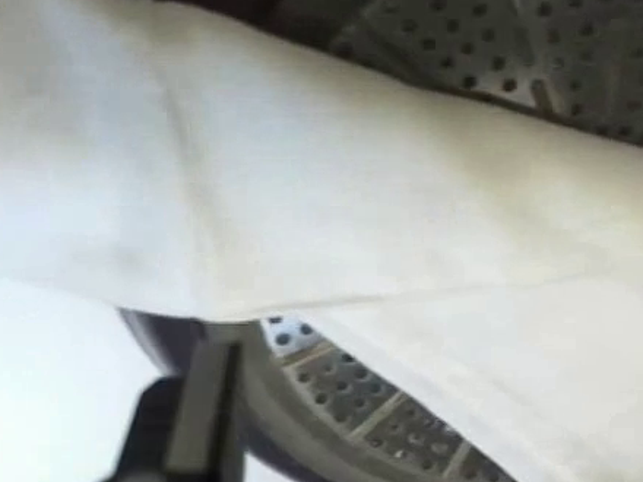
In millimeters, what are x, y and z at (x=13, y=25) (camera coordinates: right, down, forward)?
(-84, -59, 297)

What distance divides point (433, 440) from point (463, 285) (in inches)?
3.29

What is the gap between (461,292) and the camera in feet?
0.996

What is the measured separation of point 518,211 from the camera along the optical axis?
0.938ft

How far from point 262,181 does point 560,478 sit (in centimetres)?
13.8

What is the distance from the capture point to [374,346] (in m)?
0.322

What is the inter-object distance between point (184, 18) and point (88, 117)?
3.9 cm

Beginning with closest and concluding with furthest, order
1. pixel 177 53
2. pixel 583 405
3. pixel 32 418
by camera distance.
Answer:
pixel 177 53 < pixel 583 405 < pixel 32 418

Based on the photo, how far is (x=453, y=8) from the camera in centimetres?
28.3

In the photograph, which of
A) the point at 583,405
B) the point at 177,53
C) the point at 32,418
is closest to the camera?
the point at 177,53

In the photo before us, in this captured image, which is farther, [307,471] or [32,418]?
[32,418]

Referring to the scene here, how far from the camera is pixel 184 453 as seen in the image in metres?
0.126

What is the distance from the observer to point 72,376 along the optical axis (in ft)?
1.357

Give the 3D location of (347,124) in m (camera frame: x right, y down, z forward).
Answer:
(0.007, -0.030, 0.279)

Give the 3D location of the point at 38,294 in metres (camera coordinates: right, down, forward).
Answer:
(-0.104, 0.020, 0.396)

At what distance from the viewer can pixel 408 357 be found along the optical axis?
32.2cm

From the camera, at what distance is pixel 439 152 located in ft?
0.908

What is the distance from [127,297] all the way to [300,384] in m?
0.064

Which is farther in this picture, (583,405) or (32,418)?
(32,418)

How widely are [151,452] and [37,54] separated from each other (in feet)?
0.630

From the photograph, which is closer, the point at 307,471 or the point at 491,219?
the point at 491,219

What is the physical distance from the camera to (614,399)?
1.074 ft
